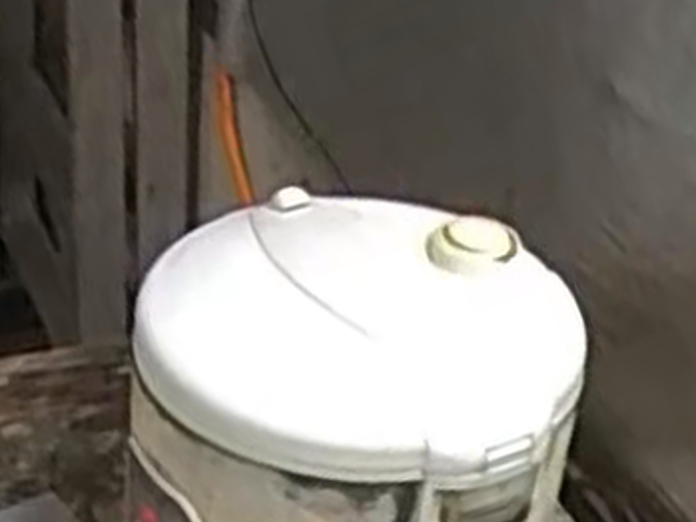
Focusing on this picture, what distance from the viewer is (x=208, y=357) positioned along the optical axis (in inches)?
33.35

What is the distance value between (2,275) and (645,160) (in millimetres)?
1563

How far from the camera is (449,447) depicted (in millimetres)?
799

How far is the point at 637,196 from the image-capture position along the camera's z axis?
105.6 centimetres

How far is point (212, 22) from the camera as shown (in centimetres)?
186.3

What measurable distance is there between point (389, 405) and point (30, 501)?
14.07 inches

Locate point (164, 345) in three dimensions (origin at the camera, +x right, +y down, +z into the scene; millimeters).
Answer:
(-105, 48, 860)

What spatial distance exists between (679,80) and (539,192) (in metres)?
0.215

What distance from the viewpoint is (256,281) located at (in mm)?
884

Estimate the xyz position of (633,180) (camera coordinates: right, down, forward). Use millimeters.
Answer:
(194, -55, 1056)

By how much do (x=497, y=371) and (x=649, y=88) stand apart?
273 mm

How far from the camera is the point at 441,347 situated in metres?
0.834

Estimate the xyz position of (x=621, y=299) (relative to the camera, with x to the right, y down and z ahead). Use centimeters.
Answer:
(19.4, 2.8, 110.3)

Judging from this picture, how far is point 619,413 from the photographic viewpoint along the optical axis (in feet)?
3.622

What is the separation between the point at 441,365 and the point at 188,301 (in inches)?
6.20

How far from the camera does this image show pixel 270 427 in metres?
0.807

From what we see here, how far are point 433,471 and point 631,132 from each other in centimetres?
34.0

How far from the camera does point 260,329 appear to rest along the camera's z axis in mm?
856
